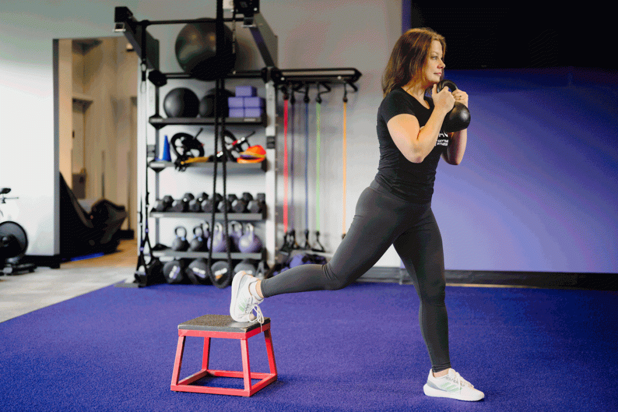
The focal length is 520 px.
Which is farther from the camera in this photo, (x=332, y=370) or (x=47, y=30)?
(x=47, y=30)

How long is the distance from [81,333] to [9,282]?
7.79 ft

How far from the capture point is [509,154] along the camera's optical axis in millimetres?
4973

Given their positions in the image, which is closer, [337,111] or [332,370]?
[332,370]

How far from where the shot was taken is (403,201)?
1.90 meters

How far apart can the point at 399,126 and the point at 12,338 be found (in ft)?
8.28

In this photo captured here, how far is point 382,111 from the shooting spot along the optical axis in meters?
1.95

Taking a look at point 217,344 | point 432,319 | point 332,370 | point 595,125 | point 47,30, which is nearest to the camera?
point 432,319

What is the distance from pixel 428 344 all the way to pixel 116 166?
27.8 ft

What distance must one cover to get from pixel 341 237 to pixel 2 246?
345cm

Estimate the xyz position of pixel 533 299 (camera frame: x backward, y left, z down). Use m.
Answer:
(-4.30, -1.86, 0.78)

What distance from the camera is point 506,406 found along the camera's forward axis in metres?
1.99

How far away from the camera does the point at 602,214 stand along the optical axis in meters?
4.85

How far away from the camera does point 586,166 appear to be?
487 cm

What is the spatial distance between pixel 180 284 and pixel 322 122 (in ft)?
7.11

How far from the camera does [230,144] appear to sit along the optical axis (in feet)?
16.9

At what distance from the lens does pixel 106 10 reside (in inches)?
220

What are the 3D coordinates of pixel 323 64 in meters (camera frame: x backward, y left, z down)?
(-5.35, -0.15, -1.47)

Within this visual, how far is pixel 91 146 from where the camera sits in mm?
8922

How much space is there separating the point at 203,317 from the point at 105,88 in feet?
25.9

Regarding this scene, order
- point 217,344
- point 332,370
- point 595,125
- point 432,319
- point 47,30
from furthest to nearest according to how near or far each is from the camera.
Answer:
point 47,30 > point 595,125 > point 217,344 > point 332,370 > point 432,319

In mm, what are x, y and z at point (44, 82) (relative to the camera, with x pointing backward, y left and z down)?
(-5801, 2971, -1389)

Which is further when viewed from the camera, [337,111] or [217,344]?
[337,111]
